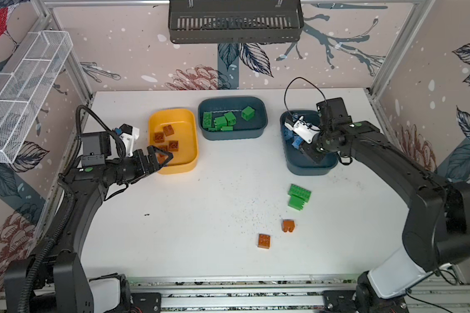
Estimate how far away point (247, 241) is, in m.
0.859
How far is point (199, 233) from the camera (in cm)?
87.6
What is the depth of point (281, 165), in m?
1.023
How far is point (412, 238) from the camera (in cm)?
49.0
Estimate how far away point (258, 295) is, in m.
0.775
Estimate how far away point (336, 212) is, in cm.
90.7
